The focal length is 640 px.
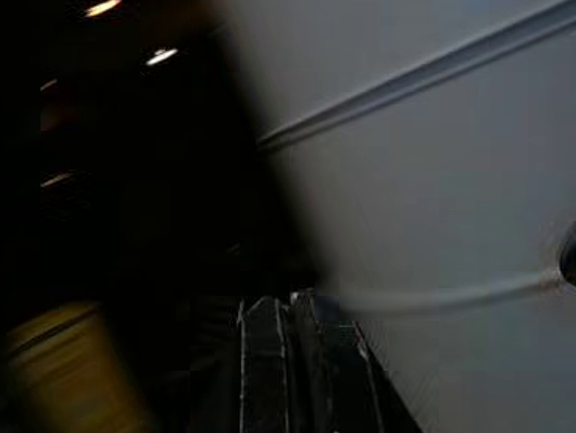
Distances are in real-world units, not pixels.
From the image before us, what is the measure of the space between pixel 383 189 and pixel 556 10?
0.094 meters

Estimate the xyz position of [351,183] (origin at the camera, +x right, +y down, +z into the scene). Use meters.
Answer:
(0.028, -0.015, 0.289)

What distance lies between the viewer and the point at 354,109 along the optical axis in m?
0.274

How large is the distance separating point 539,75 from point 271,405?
0.700ft

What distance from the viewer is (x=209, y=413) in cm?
7.6

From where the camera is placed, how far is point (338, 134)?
282 mm

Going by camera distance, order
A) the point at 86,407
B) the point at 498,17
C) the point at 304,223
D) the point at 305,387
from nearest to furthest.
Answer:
1. the point at 305,387
2. the point at 498,17
3. the point at 304,223
4. the point at 86,407

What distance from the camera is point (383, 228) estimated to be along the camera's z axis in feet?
0.940

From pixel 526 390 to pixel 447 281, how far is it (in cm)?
6.0

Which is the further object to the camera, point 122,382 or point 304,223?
point 122,382

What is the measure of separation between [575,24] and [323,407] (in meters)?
0.223

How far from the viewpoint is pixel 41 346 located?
423 mm

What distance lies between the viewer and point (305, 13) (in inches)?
10.69

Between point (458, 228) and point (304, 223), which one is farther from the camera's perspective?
point (304, 223)

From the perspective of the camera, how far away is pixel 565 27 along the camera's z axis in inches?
9.74

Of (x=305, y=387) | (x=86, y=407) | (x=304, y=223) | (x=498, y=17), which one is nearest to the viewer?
(x=305, y=387)

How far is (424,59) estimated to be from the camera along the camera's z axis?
25.4 centimetres

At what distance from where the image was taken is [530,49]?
0.248m

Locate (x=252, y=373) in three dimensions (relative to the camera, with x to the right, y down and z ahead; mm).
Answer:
(-4, 20, 79)

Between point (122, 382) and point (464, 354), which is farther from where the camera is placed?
point (122, 382)

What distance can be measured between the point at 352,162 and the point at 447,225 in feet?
0.160

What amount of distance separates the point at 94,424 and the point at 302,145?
0.264m

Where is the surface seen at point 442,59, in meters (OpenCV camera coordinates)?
(0.059, -0.061, 0.252)
